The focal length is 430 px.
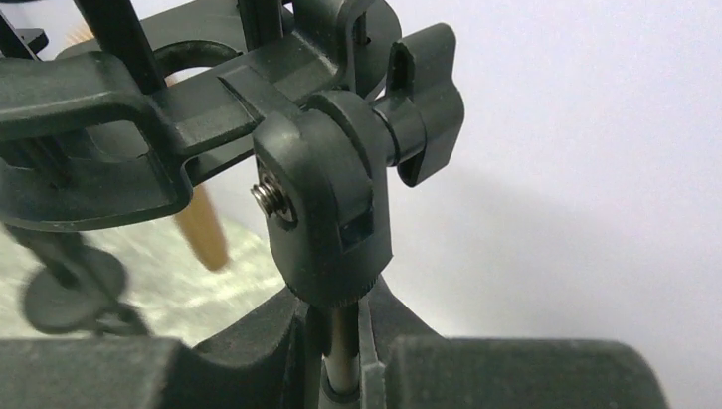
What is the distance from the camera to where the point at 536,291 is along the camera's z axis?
363 mm

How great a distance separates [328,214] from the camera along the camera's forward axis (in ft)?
0.25

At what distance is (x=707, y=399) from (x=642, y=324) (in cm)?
8.9

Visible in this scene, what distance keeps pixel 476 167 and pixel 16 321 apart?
52.2cm

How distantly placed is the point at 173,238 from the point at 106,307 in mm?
116

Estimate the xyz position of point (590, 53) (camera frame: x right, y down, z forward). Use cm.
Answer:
(12.1, -8.0, 22.9)

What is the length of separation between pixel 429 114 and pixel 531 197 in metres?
0.24

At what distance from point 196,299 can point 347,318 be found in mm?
458

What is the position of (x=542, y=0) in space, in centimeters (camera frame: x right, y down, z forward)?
(9.5, -10.6, 22.6)

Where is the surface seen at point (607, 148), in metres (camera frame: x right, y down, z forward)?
(0.145, -0.033, 0.255)

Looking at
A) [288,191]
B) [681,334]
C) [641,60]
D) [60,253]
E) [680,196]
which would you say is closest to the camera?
[288,191]

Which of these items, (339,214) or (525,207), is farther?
(525,207)

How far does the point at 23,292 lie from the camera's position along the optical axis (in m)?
0.49

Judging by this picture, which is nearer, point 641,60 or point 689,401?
point 641,60

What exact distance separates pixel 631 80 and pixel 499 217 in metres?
0.14

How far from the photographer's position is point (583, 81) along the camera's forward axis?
239mm

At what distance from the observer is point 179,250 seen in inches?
21.71

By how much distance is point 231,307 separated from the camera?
504mm

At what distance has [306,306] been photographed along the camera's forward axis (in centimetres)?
9.9

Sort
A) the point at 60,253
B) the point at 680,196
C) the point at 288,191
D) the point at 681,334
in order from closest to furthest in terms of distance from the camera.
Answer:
the point at 288,191 → the point at 680,196 → the point at 681,334 → the point at 60,253

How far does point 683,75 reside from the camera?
212mm

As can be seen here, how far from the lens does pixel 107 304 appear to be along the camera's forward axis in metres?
0.48

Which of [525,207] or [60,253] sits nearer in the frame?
[525,207]
